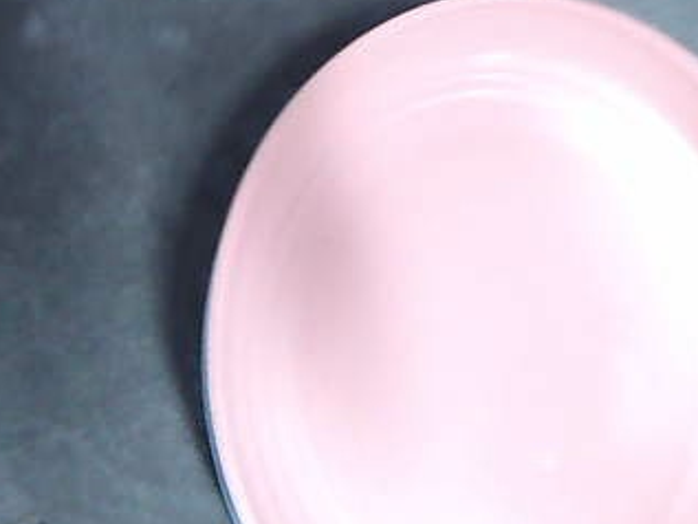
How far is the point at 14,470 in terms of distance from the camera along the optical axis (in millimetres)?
243

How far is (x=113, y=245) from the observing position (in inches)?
10.28

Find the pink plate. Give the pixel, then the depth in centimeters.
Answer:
(529, 366), 28.6 centimeters

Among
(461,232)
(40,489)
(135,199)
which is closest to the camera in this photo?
(40,489)

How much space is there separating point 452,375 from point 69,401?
0.333ft

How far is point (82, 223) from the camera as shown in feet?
0.851

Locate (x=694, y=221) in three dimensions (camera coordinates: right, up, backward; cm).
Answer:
(10.8, 1.3, -30.8)

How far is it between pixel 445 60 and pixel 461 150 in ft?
0.088

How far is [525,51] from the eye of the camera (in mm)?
284

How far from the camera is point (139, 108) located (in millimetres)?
270

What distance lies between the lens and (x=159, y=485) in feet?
0.834

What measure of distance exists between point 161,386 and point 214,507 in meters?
0.034

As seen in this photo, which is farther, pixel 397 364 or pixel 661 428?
pixel 661 428

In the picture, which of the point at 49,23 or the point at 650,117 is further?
the point at 650,117

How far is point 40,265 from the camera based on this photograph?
0.254m

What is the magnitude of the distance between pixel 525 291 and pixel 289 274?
0.241 feet

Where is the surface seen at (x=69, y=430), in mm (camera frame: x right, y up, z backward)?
(-69, -42, -249)

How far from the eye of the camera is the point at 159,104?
272 mm
